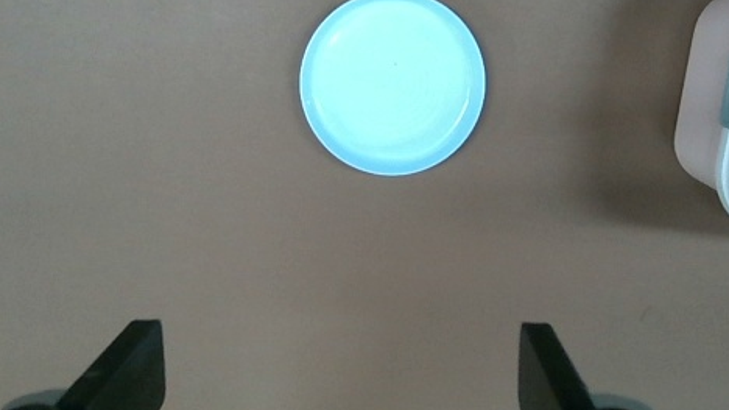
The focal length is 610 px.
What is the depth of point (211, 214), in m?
0.64
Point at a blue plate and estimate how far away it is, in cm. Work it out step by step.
Pixel: (393, 67)
Endpoints: (301, 83), (485, 83)
Span in pixels = 485 - 301 = 184 px
Real span ~ 18.5 cm
Depth = focal length * real span / span in pixels = 610 * 18.5 / 184 = 61.3 cm
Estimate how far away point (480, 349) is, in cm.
66.5
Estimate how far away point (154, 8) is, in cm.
61.4
